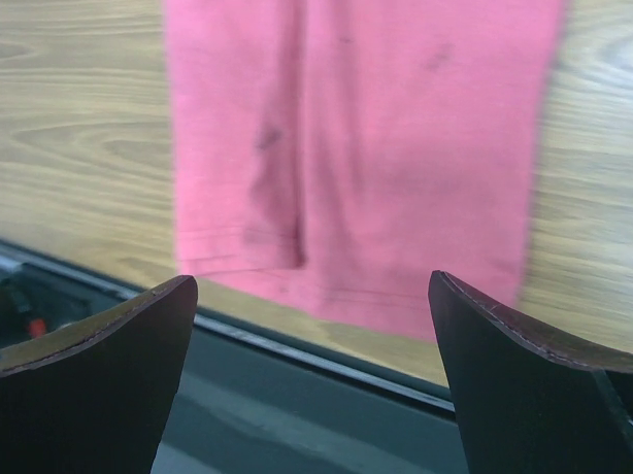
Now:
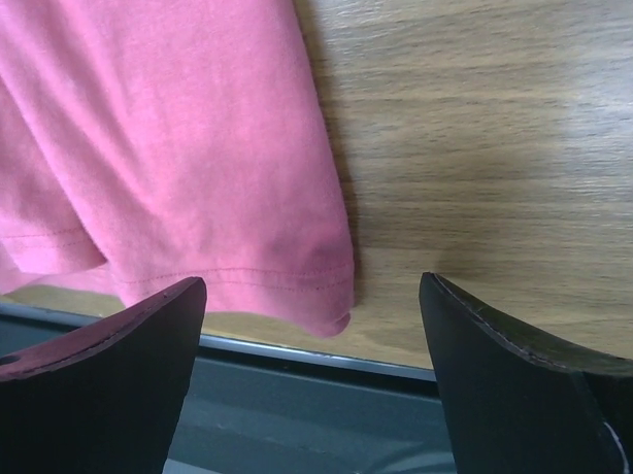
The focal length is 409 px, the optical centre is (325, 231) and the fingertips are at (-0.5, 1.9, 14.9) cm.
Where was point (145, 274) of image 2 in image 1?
[337, 284]
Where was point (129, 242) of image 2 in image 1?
[334, 256]
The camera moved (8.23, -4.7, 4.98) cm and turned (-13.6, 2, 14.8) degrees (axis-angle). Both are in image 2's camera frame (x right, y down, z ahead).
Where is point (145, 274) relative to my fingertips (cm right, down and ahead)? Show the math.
Match in image 1: (337, 284)
Lens distortion: small
With the camera's turn undone = (337, 284) rotated by (13.6, -2, -14.8) degrees = (323, 185)
Disparity in x = 323 - 145 = 178 px
Pixels from centre = 323 - 325 = -2 px
Depth = (focal length * move right - pixels from centre * move ahead) / disparity = (409 * 8.23 - (-2) * 4.98) / 178 = (3366.07 - (-9.96)) / 178 = 3376.03 / 178 = 19.0 cm
Right of the camera = (x - centre x) * depth / focal length = (145 - 325) * 19.0 / 409 = -8.4 cm
Down from the camera = (y - centre y) * depth / focal length = (274 - 231) * 19.0 / 409 = 2.0 cm
Offset = (right, down, depth) - fingertips = (-8.4, 2.0, 19.0) - (-0.5, 1.9, 14.9) = (-7.9, 0.1, 4.1) cm
If I closed now, would that point be between the fingertips? no
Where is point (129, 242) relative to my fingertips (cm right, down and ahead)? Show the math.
Match in image 1: (334, 256)
Lens distortion: small
With the camera's turn undone = (334, 256) rotated by (13.6, -2, -14.8) degrees = (313, 158)
Disparity in x = 313 - 129 = 184 px
Pixels from centre = 313 - 325 = -12 px
Depth = (focal length * move right - pixels from centre * move ahead) / disparity = (409 * 8.23 - (-12) * 4.98) / 184 = (3366.07 - (-59.76)) / 184 = 3425.83 / 184 = 18.6 cm
Right of the camera = (x - centre x) * depth / focal length = (129 - 325) * 18.6 / 409 = -8.9 cm
Down from the camera = (y - centre y) * depth / focal length = (242 - 231) * 18.6 / 409 = 0.5 cm
Offset = (right, down, depth) - fingertips = (-8.9, 0.5, 18.6) - (-0.5, 1.9, 14.9) = (-8.4, -1.4, 3.7) cm
If I closed now, would that point be between the fingertips? no
